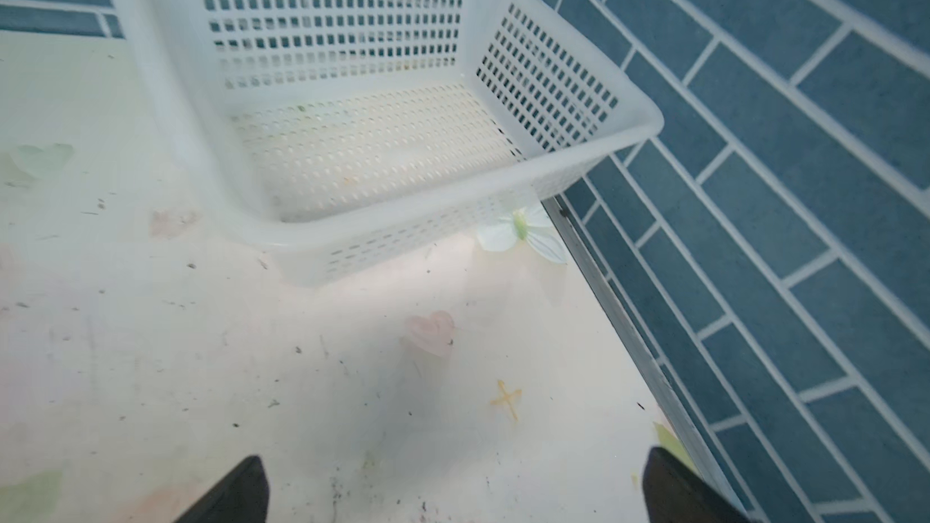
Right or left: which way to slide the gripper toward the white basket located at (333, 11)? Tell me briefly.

Hmm, left.

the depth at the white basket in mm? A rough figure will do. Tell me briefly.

Close to 345mm.

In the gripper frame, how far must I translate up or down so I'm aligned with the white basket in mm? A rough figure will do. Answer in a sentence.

That's 113mm up, gripper frame.

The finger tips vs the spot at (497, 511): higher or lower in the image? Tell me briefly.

In the image, the finger tips appear higher than the spot at (497, 511).

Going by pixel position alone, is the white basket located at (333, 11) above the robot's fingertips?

Yes.

